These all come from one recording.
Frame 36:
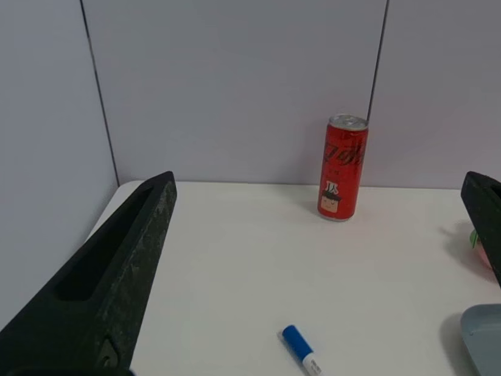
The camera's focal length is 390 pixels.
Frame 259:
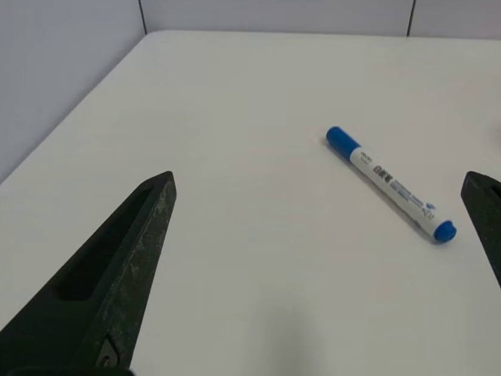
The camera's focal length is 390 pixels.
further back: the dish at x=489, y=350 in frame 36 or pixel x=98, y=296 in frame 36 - the dish at x=489, y=350 in frame 36
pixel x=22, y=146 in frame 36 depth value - 0.419 metres
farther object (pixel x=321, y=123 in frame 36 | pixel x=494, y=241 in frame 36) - pixel x=321, y=123 in frame 36
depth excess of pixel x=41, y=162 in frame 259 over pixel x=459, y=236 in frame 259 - 0.099 metres
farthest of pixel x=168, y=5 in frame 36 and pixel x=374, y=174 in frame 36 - pixel x=374, y=174 in frame 36
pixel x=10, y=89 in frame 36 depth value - 0.398 metres
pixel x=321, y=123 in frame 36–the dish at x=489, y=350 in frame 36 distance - 0.380 metres
